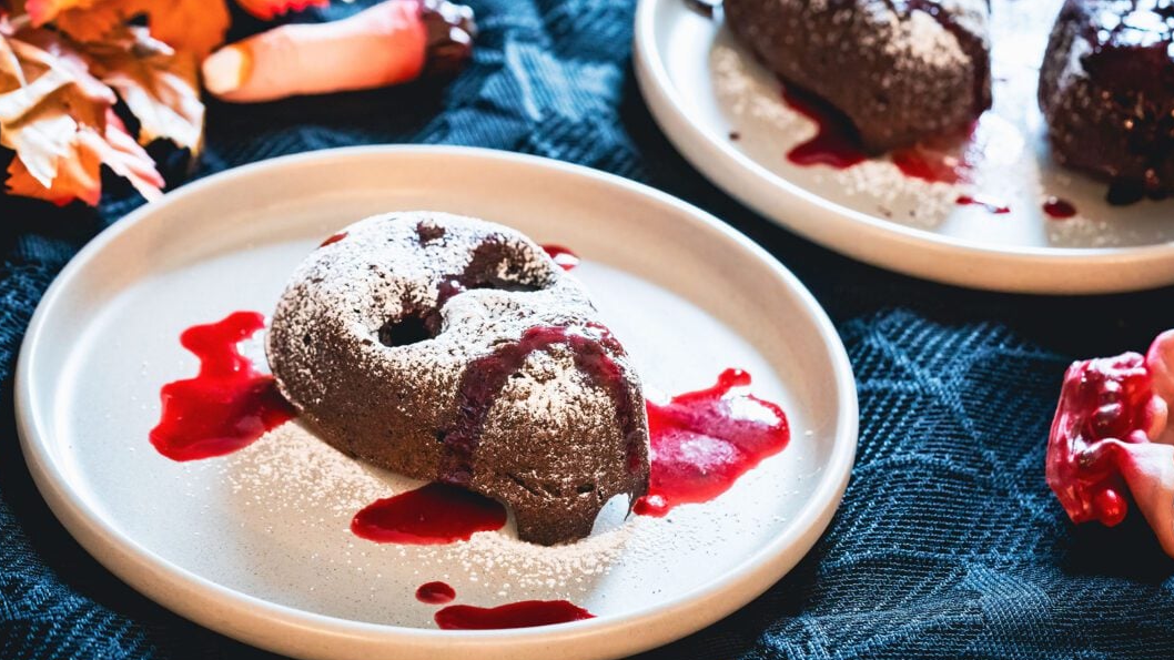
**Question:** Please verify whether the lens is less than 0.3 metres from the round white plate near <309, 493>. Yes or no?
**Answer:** no

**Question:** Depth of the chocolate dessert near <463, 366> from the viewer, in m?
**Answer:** 0.504

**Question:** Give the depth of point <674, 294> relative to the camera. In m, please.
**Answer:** 0.588

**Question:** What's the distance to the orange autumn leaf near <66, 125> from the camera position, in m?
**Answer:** 0.575

